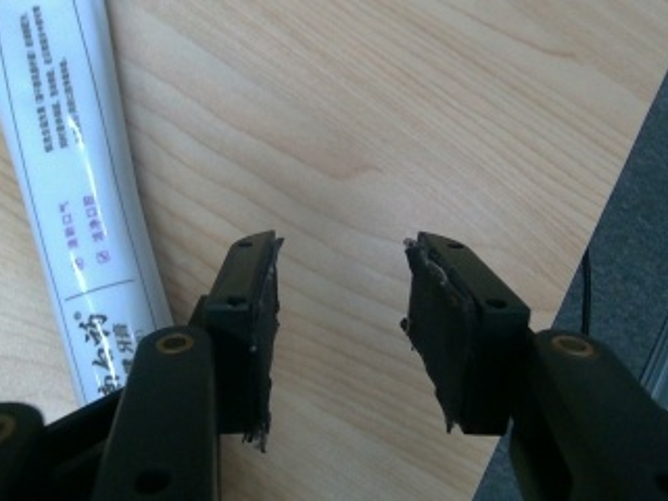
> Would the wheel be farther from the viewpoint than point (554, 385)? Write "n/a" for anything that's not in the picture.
n/a
> Tell me how far it is between point (239, 316) and the tube at pixel (72, 178). In meters, please. Write "n/a" for anything that's not in the picture.
0.082 m
